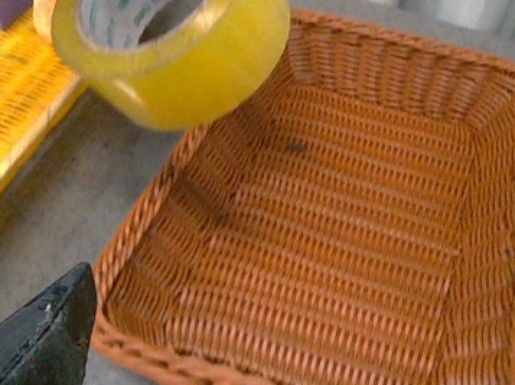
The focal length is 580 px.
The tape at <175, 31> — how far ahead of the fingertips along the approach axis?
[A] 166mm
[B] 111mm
A

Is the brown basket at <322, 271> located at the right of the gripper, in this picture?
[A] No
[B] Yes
B

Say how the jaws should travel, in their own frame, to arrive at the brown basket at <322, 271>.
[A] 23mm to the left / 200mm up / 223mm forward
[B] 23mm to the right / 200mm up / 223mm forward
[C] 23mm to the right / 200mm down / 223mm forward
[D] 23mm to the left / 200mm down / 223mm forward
C

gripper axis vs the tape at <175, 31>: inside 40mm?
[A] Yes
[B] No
B

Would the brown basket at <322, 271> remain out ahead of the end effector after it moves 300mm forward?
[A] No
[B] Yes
A

